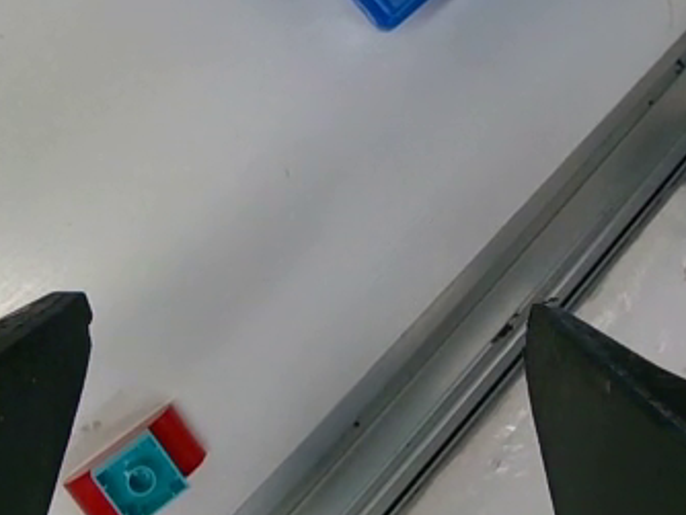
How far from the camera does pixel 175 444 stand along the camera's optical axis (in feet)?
1.292

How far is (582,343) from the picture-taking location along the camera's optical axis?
0.119 metres

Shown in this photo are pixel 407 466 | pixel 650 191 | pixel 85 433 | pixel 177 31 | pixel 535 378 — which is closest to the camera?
pixel 535 378

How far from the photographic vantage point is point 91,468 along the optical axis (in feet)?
1.223

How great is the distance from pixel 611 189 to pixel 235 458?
29.1 centimetres

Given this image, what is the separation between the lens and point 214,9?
0.434 metres

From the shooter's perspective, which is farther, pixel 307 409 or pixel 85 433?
pixel 307 409

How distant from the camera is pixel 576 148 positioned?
1.641 feet

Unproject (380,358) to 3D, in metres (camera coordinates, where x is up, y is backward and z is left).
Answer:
(-0.055, -0.450, -0.021)

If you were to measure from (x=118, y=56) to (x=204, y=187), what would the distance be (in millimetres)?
82

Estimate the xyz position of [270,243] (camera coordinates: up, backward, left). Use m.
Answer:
(0.008, -0.434, 0.039)

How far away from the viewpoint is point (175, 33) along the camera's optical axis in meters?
0.427

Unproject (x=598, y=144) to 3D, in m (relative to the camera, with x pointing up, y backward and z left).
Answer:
(0.072, -0.514, -0.163)

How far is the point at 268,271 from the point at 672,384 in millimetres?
340

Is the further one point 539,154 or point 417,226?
point 539,154

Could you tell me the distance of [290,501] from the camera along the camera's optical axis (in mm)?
439

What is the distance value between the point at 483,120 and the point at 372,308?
13.3cm

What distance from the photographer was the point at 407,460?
460mm

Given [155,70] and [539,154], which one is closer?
[155,70]

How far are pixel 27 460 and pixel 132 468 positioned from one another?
0.255 m

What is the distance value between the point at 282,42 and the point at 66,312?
33.1 centimetres

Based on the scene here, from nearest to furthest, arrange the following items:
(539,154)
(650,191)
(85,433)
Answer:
(85,433) < (539,154) < (650,191)

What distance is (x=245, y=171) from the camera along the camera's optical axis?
17.04 inches
